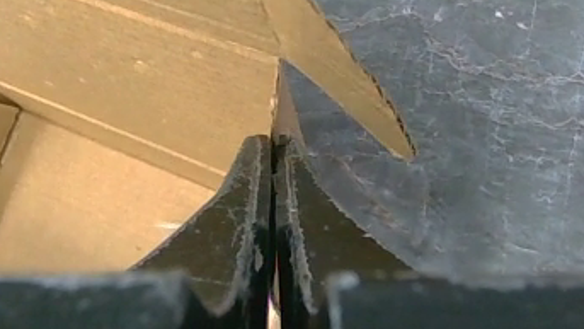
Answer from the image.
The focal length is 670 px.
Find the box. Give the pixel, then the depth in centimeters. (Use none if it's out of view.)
(63, 5), 17.8 cm

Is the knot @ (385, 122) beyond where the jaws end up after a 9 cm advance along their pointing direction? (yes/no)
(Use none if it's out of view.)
none

